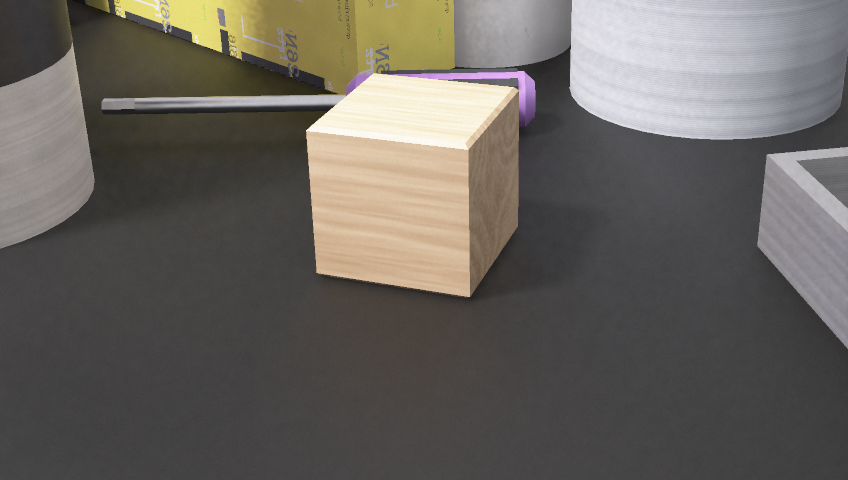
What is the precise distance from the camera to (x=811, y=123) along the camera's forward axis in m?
0.366

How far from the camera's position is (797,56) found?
0.352 metres

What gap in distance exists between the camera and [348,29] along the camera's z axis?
38.6 cm

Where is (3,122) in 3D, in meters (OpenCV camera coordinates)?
(-0.100, -0.028, 0.300)

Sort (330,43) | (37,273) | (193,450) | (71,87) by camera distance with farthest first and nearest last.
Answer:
1. (330,43)
2. (71,87)
3. (37,273)
4. (193,450)

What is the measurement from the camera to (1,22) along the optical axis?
0.292 meters

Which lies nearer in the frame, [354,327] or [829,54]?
[354,327]

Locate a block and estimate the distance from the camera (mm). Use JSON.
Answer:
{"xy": [415, 183], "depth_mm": 272}

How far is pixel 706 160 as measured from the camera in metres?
0.347

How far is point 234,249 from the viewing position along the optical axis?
1.005 feet

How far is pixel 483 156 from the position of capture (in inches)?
10.83

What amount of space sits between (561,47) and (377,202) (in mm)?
174

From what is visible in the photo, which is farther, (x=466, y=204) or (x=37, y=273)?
(x=37, y=273)

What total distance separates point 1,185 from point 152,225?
0.038 m

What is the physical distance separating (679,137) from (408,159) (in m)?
0.121

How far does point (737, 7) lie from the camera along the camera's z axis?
13.48 inches

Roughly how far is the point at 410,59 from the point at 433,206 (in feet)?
0.459

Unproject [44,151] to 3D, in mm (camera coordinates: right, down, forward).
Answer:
(-94, -22, 312)
